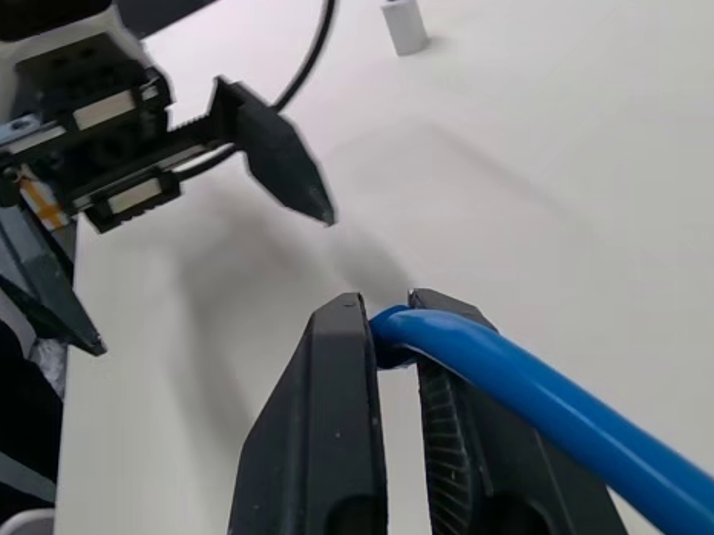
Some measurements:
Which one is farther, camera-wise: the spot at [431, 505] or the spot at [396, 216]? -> the spot at [396, 216]
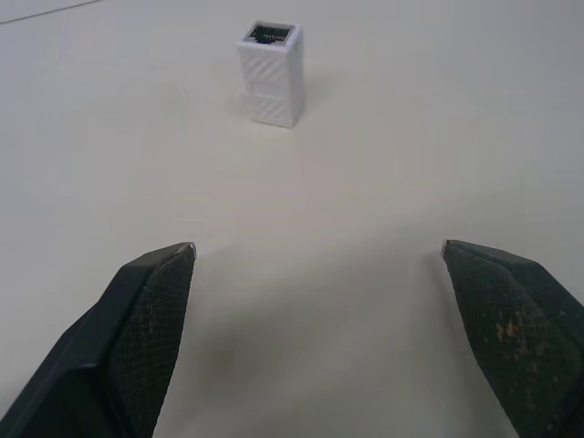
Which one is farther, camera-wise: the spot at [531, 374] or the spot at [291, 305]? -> the spot at [291, 305]
